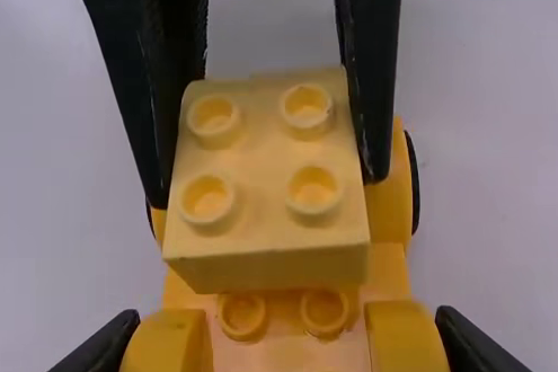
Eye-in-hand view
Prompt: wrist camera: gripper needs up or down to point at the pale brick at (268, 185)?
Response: Per the wrist feed, pointing the jaws at the pale brick at (268, 185) needs a move up.

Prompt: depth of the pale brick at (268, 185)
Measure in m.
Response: The scene depth at the pale brick at (268, 185) is 0.076 m.

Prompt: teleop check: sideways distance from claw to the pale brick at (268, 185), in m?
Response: Lining my fingers up with the pale brick at (268, 185) takes a sideways move of 0.004 m left.

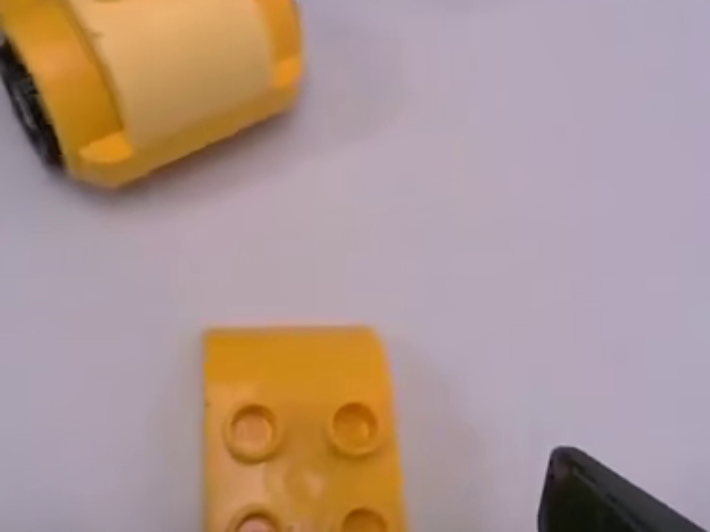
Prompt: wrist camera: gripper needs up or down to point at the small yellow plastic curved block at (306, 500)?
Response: Per the wrist feed, pointing the jaws at the small yellow plastic curved block at (306, 500) needs a move down.

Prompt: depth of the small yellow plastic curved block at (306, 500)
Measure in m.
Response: The scene depth at the small yellow plastic curved block at (306, 500) is 0.111 m.

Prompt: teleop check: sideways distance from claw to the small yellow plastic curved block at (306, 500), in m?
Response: Lining my fingers up with the small yellow plastic curved block at (306, 500) takes a sideways move of 0.007 m right.

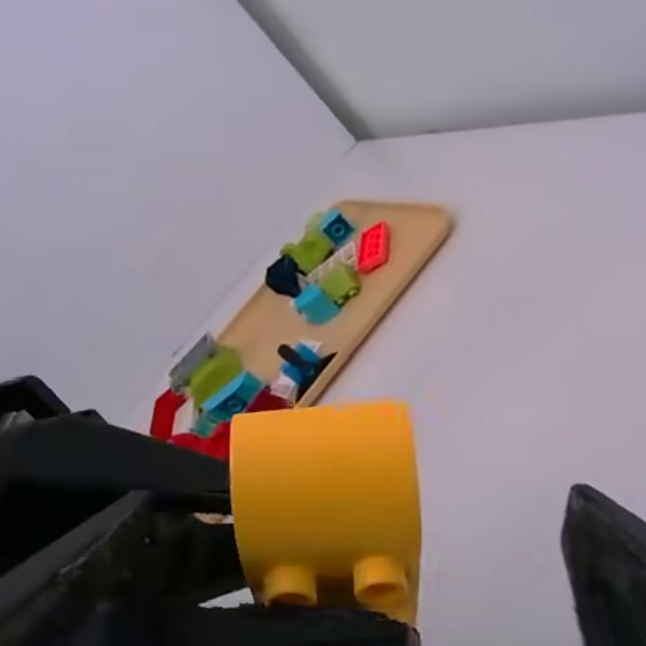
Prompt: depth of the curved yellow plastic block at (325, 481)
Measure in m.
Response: The scene depth at the curved yellow plastic block at (325, 481) is 0.092 m.

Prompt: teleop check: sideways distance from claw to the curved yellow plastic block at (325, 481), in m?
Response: Lining my fingers up with the curved yellow plastic block at (325, 481) takes a sideways move of 0.006 m left.

